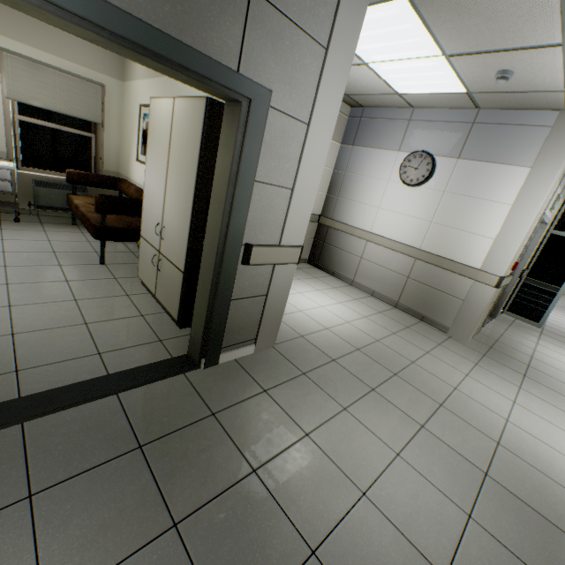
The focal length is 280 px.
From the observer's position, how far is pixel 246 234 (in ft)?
7.28

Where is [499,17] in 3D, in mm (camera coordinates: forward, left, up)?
(2279, -1749, 2140)

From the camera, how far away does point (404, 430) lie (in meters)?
2.38

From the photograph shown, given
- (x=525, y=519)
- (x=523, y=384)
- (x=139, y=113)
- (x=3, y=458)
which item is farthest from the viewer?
(x=139, y=113)

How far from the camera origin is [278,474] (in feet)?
5.78

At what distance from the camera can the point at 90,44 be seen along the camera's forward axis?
4746mm

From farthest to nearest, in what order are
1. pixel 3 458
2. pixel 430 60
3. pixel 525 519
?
pixel 430 60 → pixel 525 519 → pixel 3 458

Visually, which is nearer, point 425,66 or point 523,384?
point 425,66

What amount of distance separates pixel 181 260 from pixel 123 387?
3.88 ft

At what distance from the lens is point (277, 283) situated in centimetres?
268

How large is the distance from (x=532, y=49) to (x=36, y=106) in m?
6.62

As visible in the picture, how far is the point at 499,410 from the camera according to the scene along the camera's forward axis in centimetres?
297

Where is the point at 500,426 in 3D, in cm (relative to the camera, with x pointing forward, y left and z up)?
(274, -212, -140)

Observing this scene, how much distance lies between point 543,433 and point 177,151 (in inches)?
176

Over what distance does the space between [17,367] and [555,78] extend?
5493mm

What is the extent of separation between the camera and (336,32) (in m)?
1.99

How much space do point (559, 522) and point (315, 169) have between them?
309cm

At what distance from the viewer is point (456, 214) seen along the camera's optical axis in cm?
443

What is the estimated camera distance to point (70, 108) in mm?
4867

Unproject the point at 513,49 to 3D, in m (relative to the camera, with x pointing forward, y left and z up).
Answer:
(2.65, -2.16, 2.18)

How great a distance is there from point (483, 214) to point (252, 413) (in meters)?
4.29

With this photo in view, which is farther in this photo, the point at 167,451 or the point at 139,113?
the point at 139,113
